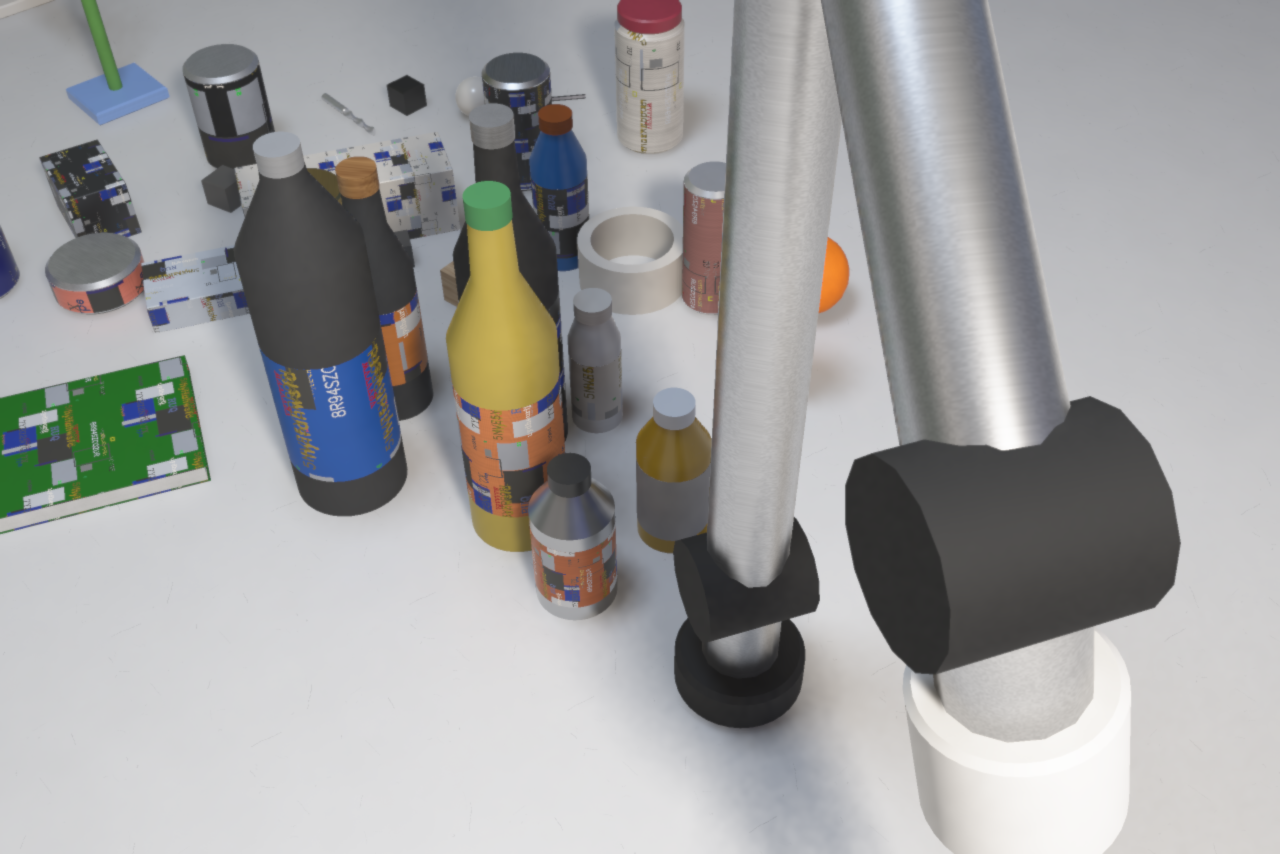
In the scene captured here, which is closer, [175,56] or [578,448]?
[578,448]

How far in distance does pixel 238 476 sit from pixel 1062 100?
3.154 feet

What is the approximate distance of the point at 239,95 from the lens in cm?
133.9

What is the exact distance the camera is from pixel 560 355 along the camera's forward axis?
3.462 ft

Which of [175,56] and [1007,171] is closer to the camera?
[1007,171]

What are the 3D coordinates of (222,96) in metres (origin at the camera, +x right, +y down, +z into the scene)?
(-0.409, -0.324, 1.333)

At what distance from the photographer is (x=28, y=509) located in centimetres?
104.9

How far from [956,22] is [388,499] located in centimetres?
73.7

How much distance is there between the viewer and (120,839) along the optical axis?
869mm

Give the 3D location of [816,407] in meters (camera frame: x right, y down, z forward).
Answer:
(0.149, -0.016, 1.145)

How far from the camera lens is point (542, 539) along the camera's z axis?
937 millimetres

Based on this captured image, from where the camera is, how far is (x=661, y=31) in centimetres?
131.8

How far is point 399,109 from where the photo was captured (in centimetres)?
147.5

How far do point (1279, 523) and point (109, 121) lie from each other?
1.216 metres

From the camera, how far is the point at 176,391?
1142mm

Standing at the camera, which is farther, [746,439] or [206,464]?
[206,464]

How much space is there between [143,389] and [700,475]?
19.41 inches

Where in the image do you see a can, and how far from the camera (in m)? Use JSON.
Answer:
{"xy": [96, 273], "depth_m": 1.227}
